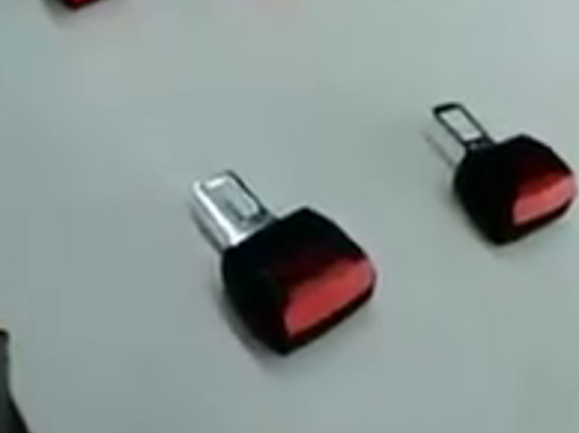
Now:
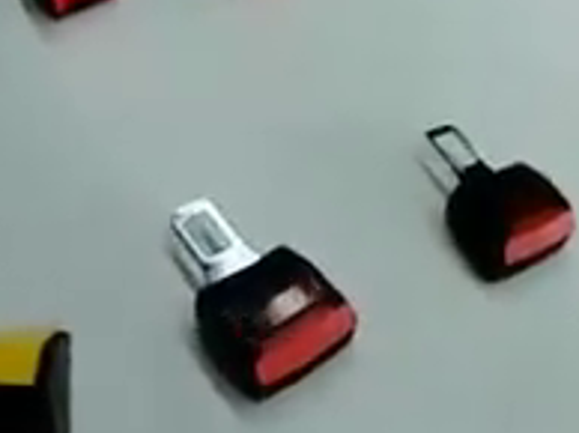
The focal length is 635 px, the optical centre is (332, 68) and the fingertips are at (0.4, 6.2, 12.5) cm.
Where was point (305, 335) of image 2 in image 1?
[329, 289]
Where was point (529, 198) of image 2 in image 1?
[533, 165]
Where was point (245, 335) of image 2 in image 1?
[273, 287]
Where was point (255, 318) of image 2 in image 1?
[281, 272]
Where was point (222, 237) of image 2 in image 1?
[244, 204]
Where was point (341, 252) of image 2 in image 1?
[359, 214]
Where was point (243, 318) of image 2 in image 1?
[270, 272]
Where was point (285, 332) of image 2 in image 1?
[309, 286]
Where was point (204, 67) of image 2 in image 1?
[218, 52]
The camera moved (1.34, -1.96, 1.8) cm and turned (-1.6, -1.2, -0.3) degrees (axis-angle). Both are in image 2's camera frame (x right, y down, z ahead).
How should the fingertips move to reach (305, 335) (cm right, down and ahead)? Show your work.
Match in image 1: (329, 289)
Lens distortion: too large to triangulate
Depth ≈ 21.5 cm
Right of the camera ≈ -1.0 cm
Down from the camera ≈ 9.7 cm
Offset = (right, down, depth) − fingertips = (-1.0, 9.7, 21.5) − (0.4, 6.2, 12.5) = (-1.4, 3.5, 9.0) cm
Between the fingers? no
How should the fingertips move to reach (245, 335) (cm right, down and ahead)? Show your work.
Match in image 1: (273, 287)
Lens distortion: too large to triangulate
Depth ≈ 20.9 cm
Right of the camera ≈ -3.1 cm
Down from the camera ≈ 9.4 cm
Offset = (right, down, depth) − fingertips = (-3.1, 9.4, 20.9) − (0.4, 6.2, 12.5) = (-3.5, 3.2, 8.4) cm
Between the fingers? no
